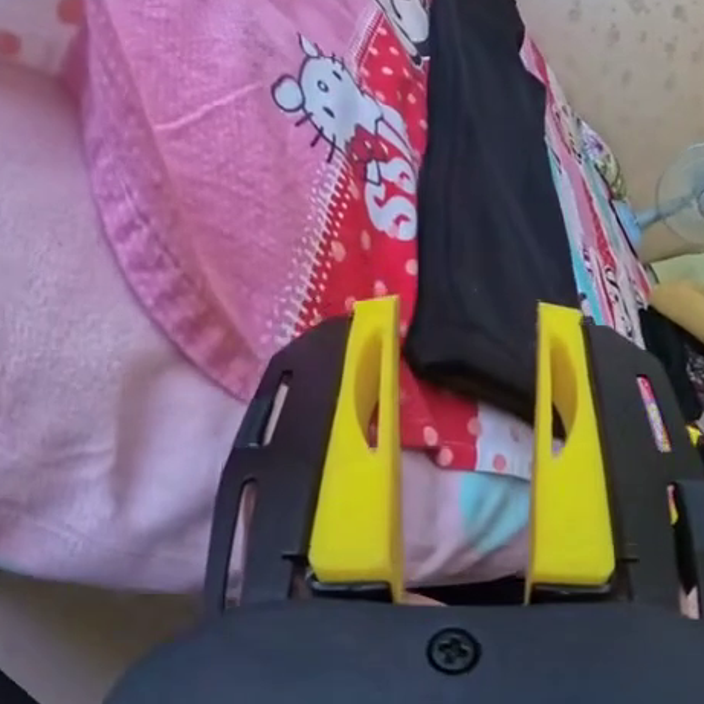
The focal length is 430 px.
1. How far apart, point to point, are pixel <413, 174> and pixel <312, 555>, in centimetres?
Measured in 3D, the distance from pixel <413, 174> to pixel <312, 555> is 22.0 cm.
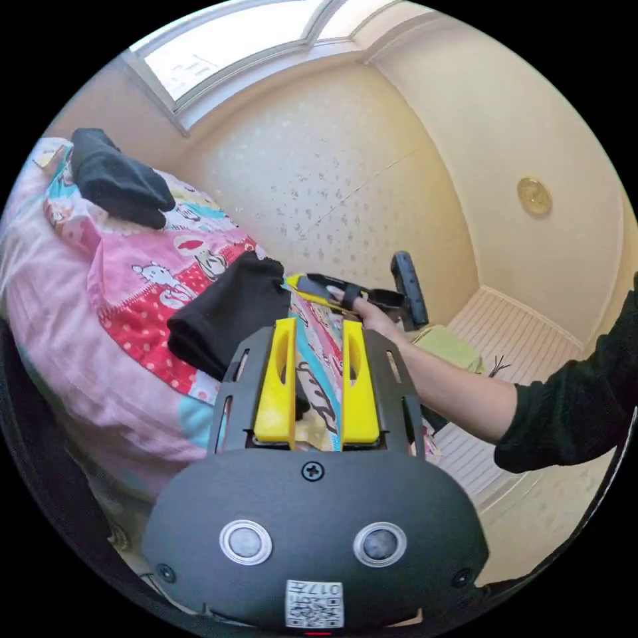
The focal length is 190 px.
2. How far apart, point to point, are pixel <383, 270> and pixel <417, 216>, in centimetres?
Measured in 3D, the distance from pixel <383, 270> to pixel <417, 216> is 70.5 cm.
